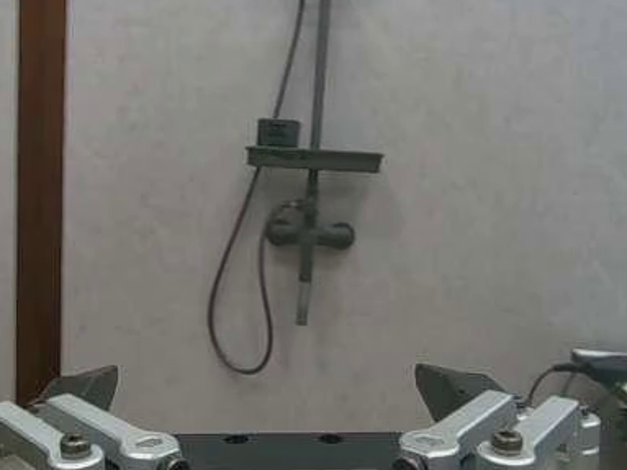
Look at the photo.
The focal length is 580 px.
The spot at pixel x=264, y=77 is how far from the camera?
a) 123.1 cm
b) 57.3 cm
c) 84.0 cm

a

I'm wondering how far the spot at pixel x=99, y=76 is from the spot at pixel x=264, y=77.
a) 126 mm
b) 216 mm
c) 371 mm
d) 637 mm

c

